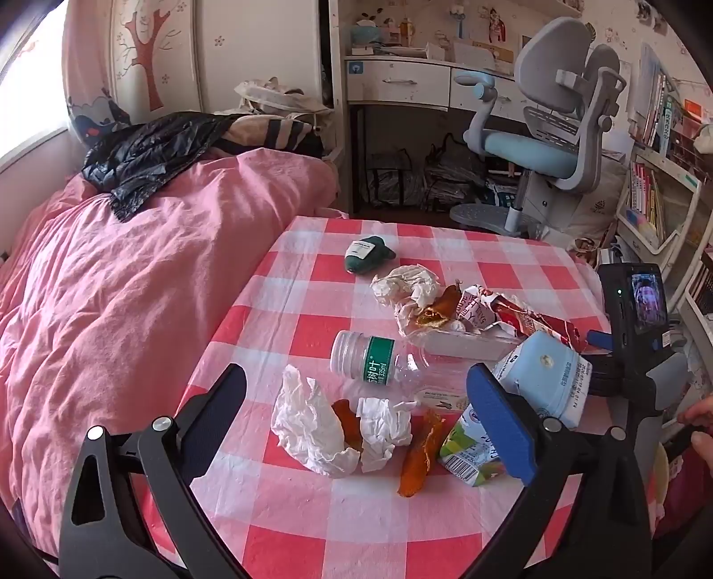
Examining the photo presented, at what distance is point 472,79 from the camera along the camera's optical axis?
1.707 ft

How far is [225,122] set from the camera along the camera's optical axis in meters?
0.556

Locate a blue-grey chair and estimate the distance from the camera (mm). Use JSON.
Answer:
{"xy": [548, 138], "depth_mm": 517}

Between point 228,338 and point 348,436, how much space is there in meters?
0.158

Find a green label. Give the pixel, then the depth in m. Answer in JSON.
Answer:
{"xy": [370, 359], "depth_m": 0.202}

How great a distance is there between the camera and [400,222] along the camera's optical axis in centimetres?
130.5

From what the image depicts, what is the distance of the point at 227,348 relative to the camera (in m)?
0.250

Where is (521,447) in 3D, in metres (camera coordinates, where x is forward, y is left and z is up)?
(0.063, -0.051, -0.049)

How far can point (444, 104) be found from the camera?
0.860m

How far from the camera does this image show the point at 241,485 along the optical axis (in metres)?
0.156

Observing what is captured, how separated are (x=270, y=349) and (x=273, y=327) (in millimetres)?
29

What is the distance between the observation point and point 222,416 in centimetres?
8.6

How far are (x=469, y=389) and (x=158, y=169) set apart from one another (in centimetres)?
68.6

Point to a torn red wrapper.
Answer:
(530, 319)

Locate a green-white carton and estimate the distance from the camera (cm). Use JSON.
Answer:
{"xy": [468, 452], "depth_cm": 14.6}

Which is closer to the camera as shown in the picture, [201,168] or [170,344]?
[170,344]

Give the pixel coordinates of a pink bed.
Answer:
[112, 312]

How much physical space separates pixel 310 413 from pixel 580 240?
1029 millimetres

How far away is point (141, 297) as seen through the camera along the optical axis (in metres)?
0.241

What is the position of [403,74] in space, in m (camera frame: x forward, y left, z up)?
(0.800, -0.185, 0.821)

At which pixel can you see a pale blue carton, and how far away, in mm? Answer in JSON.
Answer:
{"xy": [546, 374], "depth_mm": 98}

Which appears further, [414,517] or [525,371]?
[414,517]

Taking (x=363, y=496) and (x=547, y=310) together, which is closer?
(x=363, y=496)
